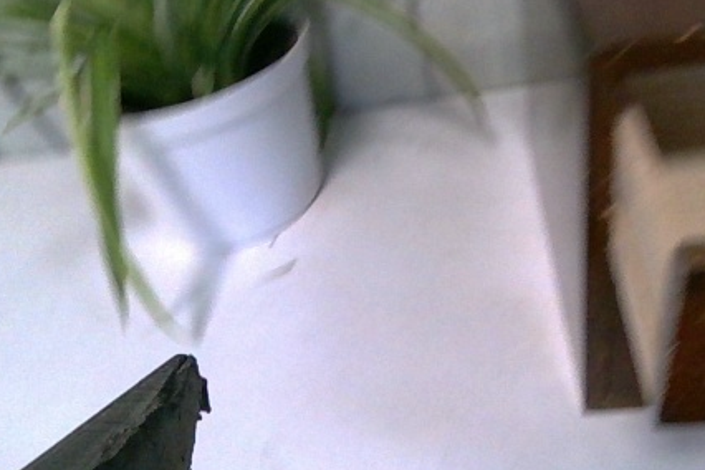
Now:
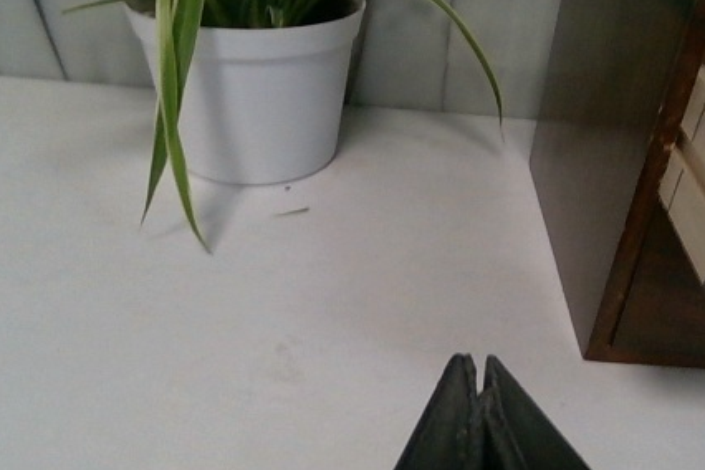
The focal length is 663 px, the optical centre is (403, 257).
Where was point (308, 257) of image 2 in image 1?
[295, 325]
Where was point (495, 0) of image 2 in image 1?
out of view
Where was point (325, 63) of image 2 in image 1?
[276, 109]
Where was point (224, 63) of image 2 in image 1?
[168, 146]
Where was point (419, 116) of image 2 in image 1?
[409, 112]
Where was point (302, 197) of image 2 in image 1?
[288, 250]
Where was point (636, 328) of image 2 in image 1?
[630, 382]
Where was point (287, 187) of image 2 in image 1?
[273, 240]
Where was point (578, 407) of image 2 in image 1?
out of view
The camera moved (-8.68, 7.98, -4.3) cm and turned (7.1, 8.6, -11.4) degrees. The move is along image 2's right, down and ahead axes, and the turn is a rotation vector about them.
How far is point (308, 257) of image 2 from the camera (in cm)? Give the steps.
In image 1: (295, 325)
Lens distortion: small
Without the rotation = (295, 325) rotated by (-7.1, -8.6, 11.4) degrees = (166, 379)
Disparity in x = 166 − 308 = -142 px
Pixels from centre = 166 − 403 = -237 px
Depth = (focal length × move right − pixels from centre × move ahead) / disparity = (663 × (-8.68) − (-237) × (-4.3)) / (-142) = (-5754.84 − 1019.1) / (-142) = -6773.94 / (-142) = 47.7 cm
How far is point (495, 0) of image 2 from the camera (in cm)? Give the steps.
In image 1: out of view, so can't triangulate
Depth by eye ≈ 61.5 cm
